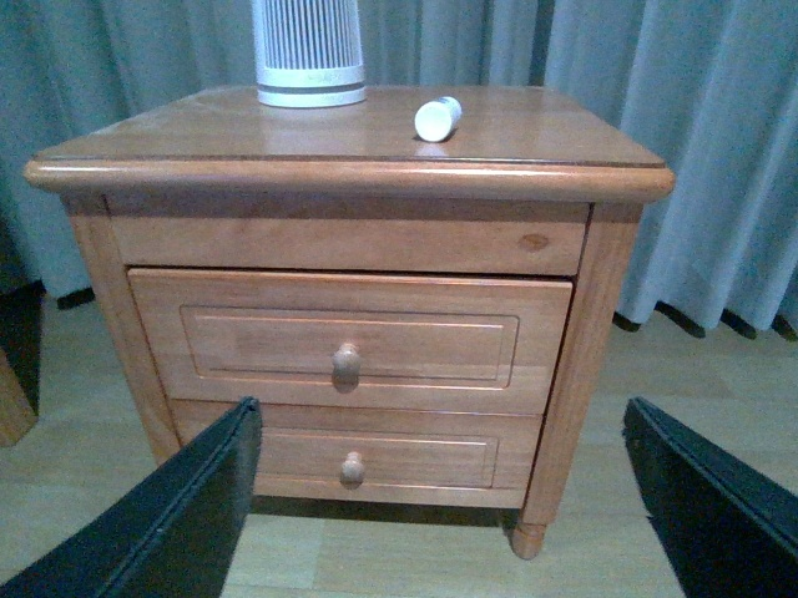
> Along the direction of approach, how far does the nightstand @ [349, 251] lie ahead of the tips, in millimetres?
Around 292 mm.
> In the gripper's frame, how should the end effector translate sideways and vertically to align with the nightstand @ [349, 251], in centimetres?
Left by 4.9 cm / down by 9.3 cm.
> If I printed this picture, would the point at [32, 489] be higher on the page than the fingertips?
No.
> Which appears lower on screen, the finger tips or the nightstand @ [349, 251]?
The finger tips.
